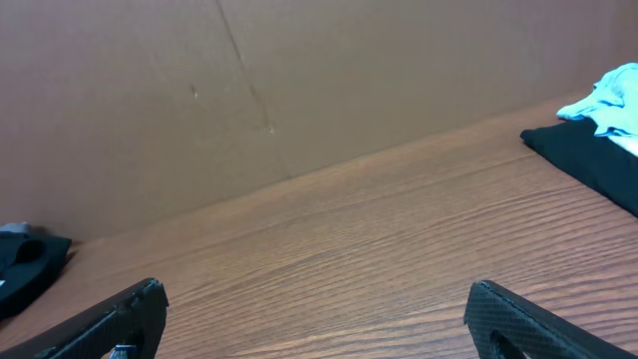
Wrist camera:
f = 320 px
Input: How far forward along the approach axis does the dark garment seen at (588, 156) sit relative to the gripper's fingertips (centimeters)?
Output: About 29.8 centimeters, forward only.
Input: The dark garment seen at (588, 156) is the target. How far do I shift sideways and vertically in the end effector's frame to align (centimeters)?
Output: It's 33.1 centimeters to the right and 6.6 centimeters down.
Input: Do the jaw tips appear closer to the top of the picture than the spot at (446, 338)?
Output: Yes.
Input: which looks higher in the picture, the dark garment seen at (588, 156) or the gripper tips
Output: In the picture, the dark garment seen at (588, 156) appears higher than the gripper tips.
